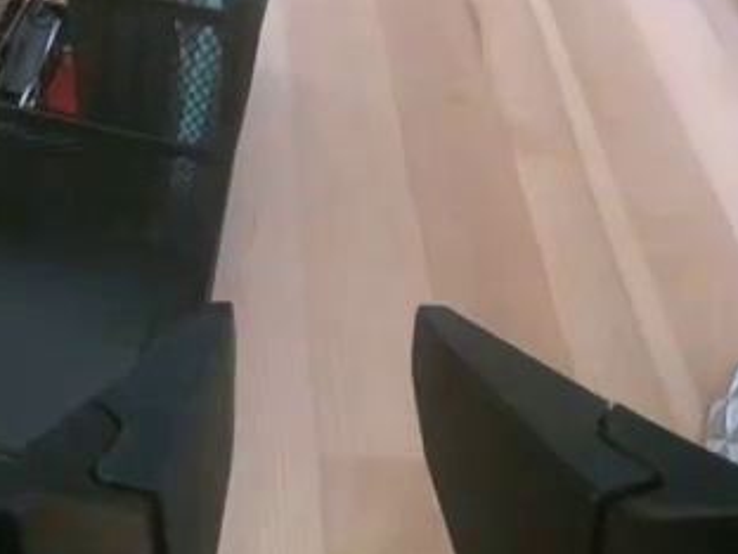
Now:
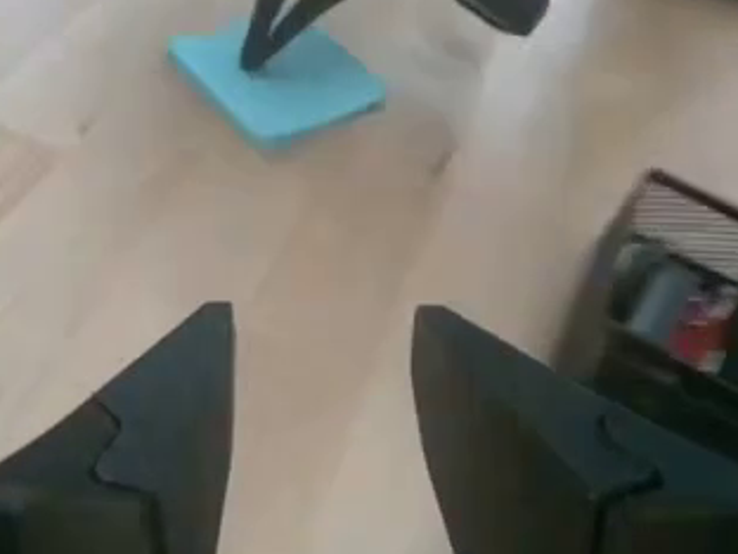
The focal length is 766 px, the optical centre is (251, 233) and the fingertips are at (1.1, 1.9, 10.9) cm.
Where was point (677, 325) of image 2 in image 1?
[42, 77]
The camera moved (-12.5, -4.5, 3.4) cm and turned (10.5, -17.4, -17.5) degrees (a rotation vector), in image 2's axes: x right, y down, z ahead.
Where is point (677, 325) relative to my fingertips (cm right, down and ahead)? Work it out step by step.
Match in image 1: (42, 77)
Lens distortion: small
Corrected for the turn = (42, 77) rotated by (-10.5, 17.4, 17.5) degrees = (311, 203)
Parallax in x = 311 - 677 = -366 px
Pixels from centre = 311 - 251 = 60 px
Depth = (focal length · move right - pixels from centre · move ahead) / parallax = (766 · (-12.5) - 60 · 3.4) / (-366) = (-9575 - 204) / (-366) = -9779 / (-366) = 26.7 cm
Right of the camera ≈ 15.0 cm
Down from the camera ≈ 3.2 cm
Offset = (right, down, depth) - fingertips = (15.0, 3.2, 26.7) - (1.1, 1.9, 10.9) = (13.9, 1.3, 15.8) cm
If I closed now, would that point be between the fingertips? no
